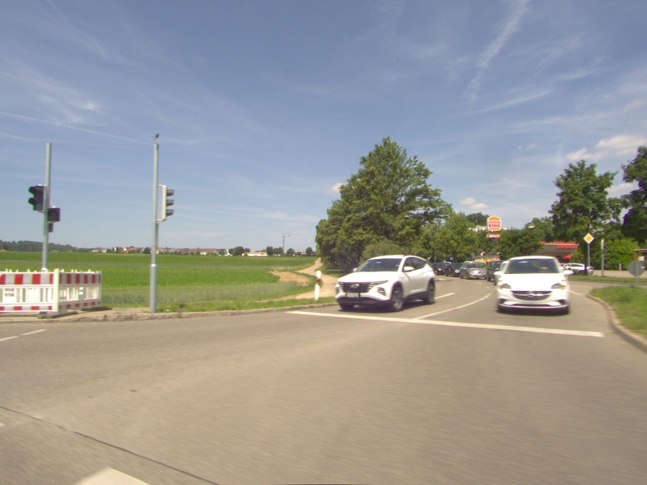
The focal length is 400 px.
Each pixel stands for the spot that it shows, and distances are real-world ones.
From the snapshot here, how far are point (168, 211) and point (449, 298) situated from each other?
37.1 ft

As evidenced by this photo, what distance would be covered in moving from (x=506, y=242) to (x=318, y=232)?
28.4 m

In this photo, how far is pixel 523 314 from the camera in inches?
404

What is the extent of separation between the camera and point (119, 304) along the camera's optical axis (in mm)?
13573

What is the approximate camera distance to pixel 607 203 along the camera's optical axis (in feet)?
129

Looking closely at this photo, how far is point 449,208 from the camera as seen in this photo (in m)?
31.8

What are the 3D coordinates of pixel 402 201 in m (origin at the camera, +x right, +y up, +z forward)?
(6.76, 3.33, 34.02)

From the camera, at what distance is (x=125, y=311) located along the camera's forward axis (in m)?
11.0

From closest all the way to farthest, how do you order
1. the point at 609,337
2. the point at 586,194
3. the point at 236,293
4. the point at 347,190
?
the point at 609,337, the point at 236,293, the point at 347,190, the point at 586,194

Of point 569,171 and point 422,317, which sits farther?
point 569,171

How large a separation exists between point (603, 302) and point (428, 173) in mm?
20295

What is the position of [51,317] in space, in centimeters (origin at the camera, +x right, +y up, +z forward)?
(-636, -168, 922)

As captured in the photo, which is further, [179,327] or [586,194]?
[586,194]

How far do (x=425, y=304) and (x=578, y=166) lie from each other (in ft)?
123

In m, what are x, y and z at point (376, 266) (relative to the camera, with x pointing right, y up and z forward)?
(1.84, -0.82, 13.65)

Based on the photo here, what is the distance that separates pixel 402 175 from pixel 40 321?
25971mm

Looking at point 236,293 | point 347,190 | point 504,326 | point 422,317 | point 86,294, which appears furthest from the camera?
point 347,190

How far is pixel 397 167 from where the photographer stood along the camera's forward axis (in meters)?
30.2

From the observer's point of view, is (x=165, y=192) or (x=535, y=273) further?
(x=535, y=273)

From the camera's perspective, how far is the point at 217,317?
33.7 feet

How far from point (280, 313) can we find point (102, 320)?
4.46 m

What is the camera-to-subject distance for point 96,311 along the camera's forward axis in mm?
10660

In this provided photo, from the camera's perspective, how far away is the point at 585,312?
10472mm
